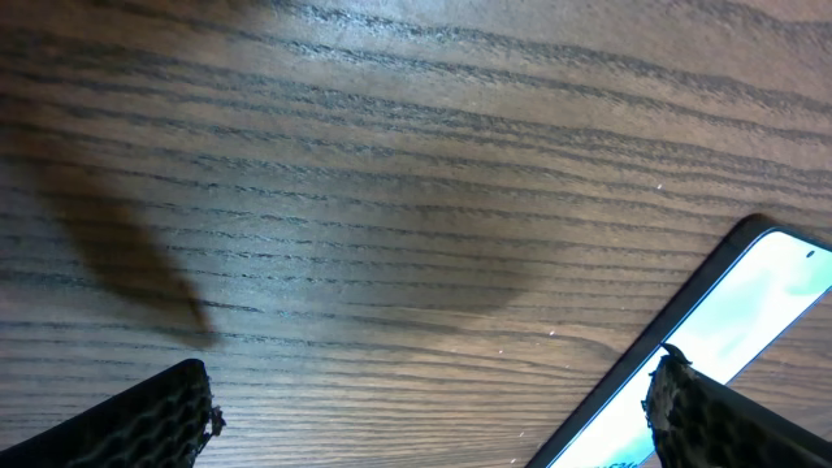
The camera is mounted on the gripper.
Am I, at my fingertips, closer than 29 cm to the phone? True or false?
true
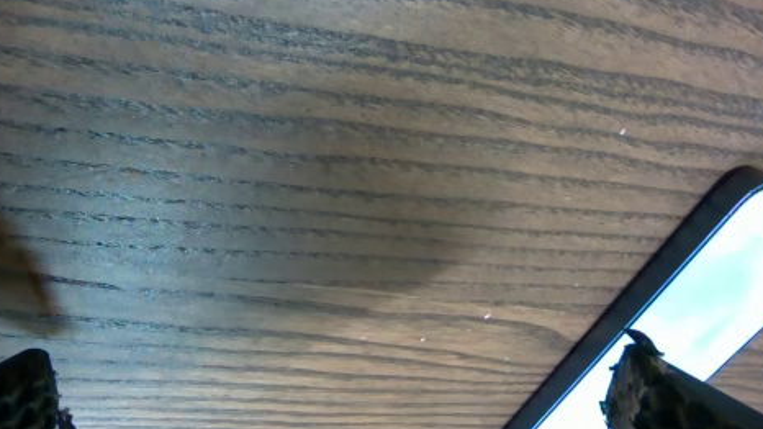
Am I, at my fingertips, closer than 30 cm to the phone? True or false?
true
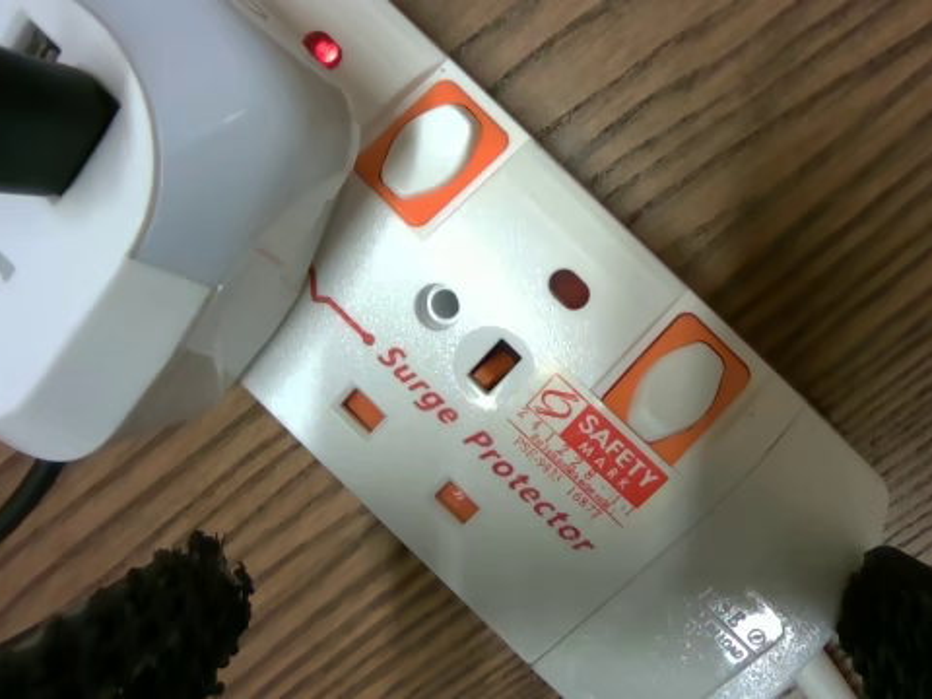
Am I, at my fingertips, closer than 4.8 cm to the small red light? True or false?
false
